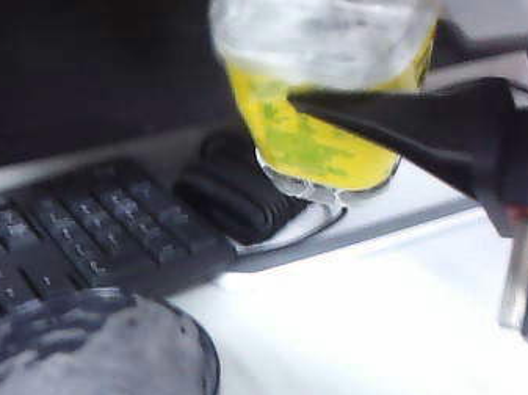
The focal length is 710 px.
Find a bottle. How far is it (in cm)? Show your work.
Position in the image: (323, 3)
Endpoints: (215, 45), (431, 45)
Span in pixels = 431 - 215 = 216 px
Real span ≈ 6.5 cm
Distance from the camera = focal length × real span / span in pixels = 710 × 6.5 / 216 = 21.4 cm
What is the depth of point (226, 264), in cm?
38.5
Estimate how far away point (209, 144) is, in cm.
45.3
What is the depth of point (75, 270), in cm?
36.3
